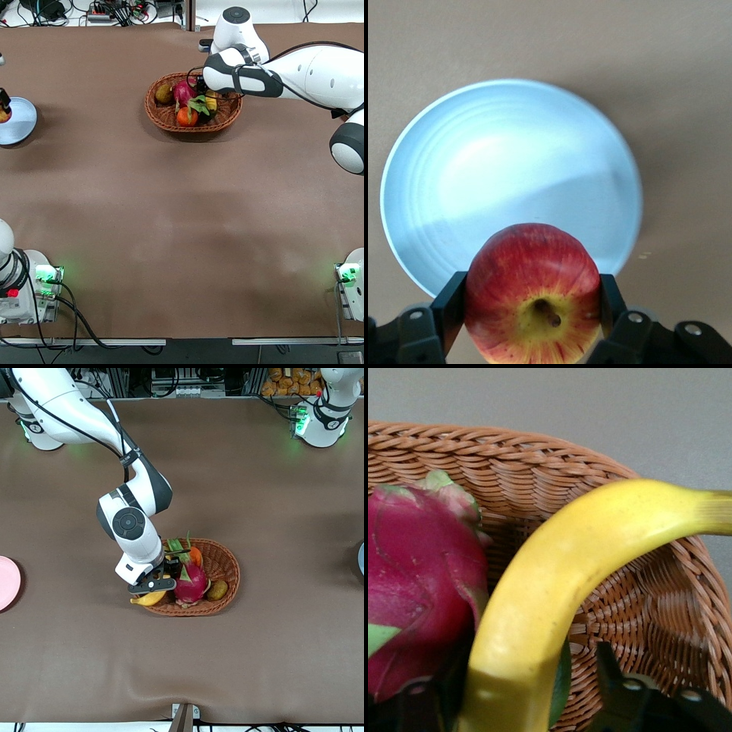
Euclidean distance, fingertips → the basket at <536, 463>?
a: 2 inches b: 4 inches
b
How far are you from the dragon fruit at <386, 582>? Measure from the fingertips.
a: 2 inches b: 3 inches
b
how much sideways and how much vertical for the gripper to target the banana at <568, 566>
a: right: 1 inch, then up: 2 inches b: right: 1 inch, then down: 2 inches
a
